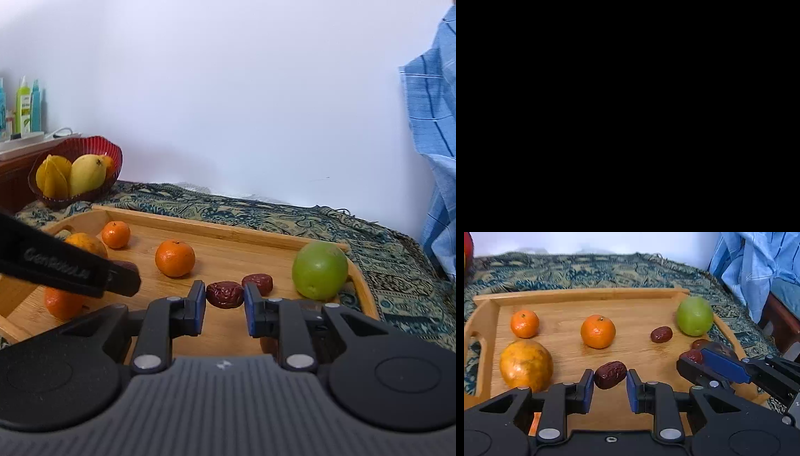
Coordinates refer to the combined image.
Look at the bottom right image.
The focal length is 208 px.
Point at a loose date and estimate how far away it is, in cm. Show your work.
Location: (661, 334)
Edge pixels: (650, 338), (672, 331)
Size in pixels = √((672 − 650)² + (338 − 331)²) = 23 px
True size ≈ 3.2 cm
Distance from the camera = focal length × true size ÷ size in pixels = 208 × 3.2 ÷ 23 = 28.9 cm
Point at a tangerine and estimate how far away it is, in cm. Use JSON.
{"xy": [597, 330], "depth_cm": 23.6}
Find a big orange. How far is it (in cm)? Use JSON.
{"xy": [525, 364], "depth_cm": 16.9}
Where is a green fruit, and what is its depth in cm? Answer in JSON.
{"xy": [694, 315], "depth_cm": 27.5}
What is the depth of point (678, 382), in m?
0.24
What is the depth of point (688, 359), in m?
0.17
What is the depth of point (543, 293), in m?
0.29
